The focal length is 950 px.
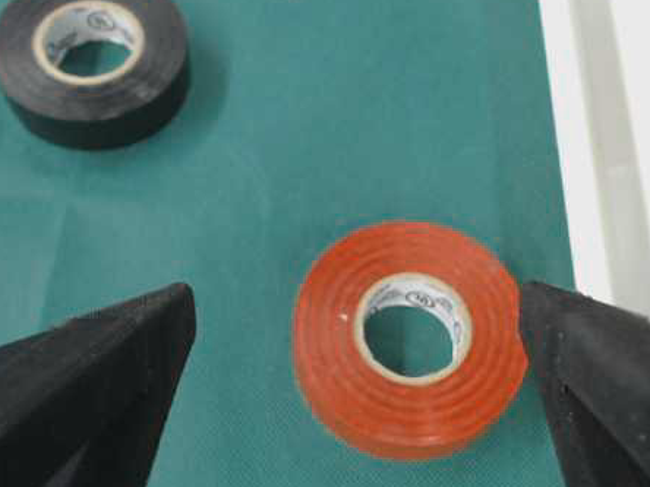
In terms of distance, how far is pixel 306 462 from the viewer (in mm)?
284

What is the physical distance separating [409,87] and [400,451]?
0.141 meters

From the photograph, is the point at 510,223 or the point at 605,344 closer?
the point at 605,344

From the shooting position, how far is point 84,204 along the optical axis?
323 millimetres

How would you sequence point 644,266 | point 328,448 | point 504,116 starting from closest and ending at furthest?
point 328,448
point 644,266
point 504,116

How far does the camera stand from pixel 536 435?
0.290 metres

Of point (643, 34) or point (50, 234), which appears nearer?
point (50, 234)

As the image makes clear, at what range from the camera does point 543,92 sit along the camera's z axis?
0.351m

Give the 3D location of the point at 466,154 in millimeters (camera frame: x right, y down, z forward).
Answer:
(50, -32, 338)

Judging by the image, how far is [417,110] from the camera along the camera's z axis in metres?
0.346

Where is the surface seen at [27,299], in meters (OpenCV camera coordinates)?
(-0.094, 0.018, 0.306)

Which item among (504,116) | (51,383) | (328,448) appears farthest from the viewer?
(504,116)

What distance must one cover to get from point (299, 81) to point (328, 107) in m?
0.016

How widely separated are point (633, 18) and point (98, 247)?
8.65 inches

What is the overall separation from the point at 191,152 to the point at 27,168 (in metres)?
0.055

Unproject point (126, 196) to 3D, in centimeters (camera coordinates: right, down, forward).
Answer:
(-6.7, -1.6, 32.5)

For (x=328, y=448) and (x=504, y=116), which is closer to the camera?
(x=328, y=448)

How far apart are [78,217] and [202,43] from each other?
0.083 m

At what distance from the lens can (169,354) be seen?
14.2 cm

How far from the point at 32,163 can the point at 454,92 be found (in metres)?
0.151

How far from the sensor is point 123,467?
0.127 meters

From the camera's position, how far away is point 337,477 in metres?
0.282

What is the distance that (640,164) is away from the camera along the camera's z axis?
336 millimetres
